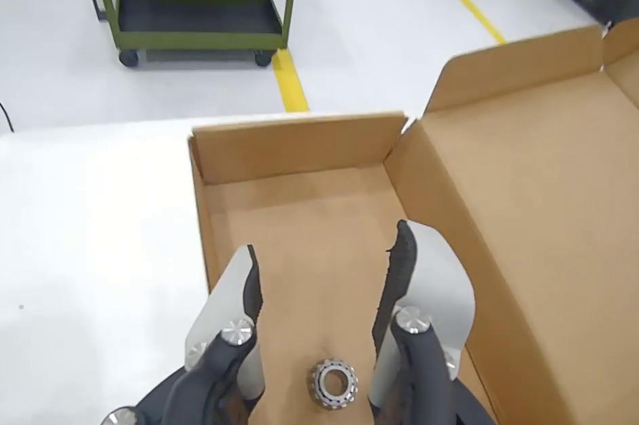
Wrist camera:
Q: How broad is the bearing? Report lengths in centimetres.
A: 3.7 centimetres
